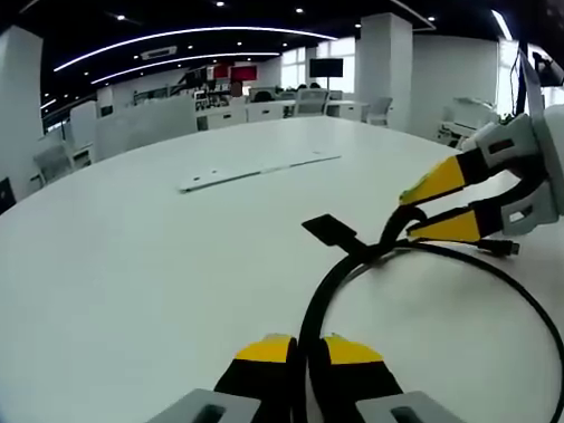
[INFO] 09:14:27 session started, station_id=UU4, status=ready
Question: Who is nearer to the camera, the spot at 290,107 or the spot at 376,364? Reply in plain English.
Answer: Pretty sure it's the spot at 376,364.

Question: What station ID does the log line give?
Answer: UU4

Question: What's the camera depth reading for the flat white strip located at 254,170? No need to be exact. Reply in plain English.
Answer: The camera is 0.38 m from the flat white strip located at 254,170.

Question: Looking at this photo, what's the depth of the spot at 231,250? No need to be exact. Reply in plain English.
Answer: It's roughly 0.20 m from the lens.

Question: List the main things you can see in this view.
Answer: White table, black strap, black cable, pale strip, yellow-tipped grippers, office chairs, monitor

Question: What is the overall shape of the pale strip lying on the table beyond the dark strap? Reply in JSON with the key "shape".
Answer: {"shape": "long and thin"}

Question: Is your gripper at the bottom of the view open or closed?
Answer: It is nearly closed, with its fingers around the black strap.

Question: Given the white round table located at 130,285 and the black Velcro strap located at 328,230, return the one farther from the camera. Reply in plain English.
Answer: The black Velcro strap is further away.

